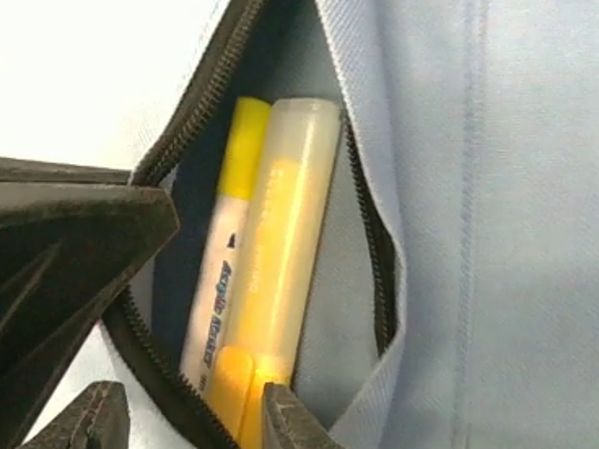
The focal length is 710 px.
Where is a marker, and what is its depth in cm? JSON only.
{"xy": [254, 361], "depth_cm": 19.9}
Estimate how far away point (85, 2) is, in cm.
22.9
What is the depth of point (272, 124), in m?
0.20
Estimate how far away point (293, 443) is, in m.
0.10
